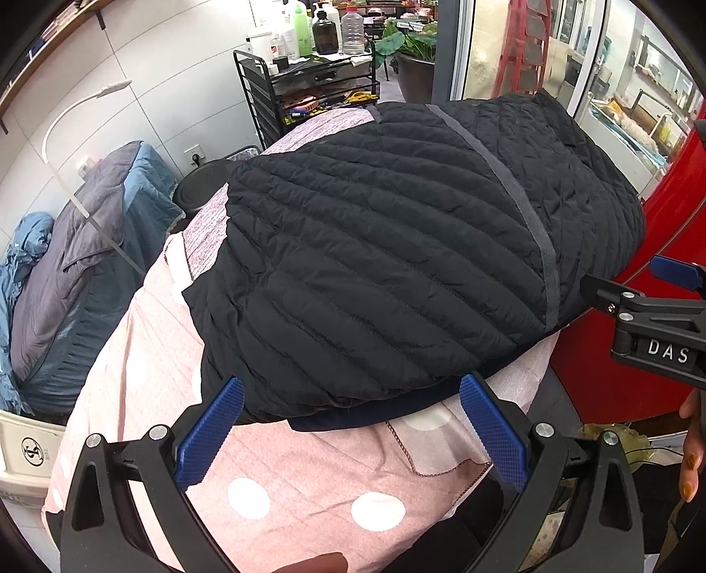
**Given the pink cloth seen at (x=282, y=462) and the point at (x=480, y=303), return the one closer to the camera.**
the point at (x=480, y=303)

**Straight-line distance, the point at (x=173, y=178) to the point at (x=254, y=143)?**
~46.5cm

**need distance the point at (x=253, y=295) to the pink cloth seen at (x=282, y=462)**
~26.4cm

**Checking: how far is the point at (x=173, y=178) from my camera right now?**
~91.0cm

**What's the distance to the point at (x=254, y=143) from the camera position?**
~116.3cm

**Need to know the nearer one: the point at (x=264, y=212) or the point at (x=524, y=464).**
the point at (x=524, y=464)

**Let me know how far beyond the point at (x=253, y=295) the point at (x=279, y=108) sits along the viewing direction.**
~42.0cm

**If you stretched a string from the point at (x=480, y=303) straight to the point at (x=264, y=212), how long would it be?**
~19.8cm

